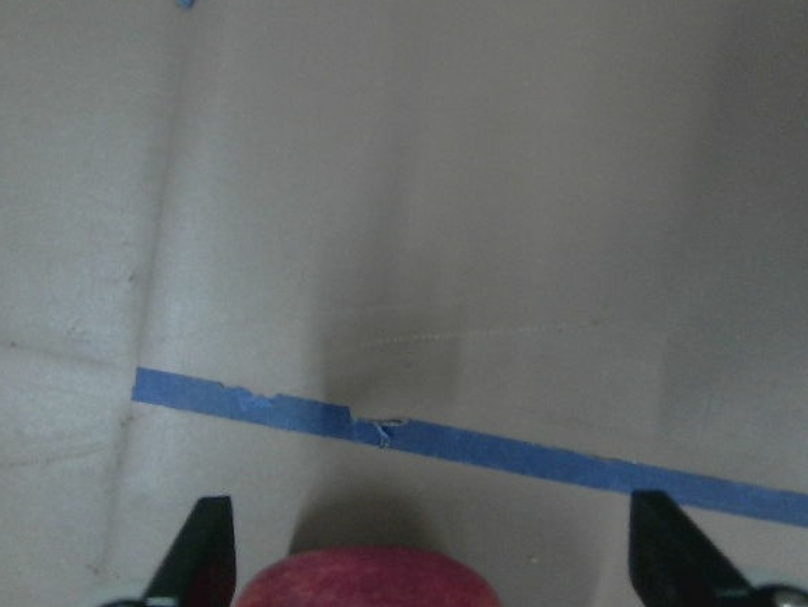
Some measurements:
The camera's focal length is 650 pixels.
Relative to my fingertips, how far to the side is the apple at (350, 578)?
My estimate is 1.9 cm to the left.

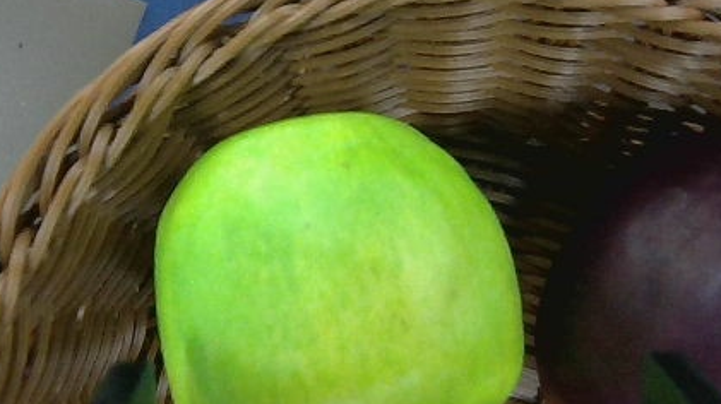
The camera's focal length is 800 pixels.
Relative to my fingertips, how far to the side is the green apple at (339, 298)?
My estimate is 1.1 cm to the left.

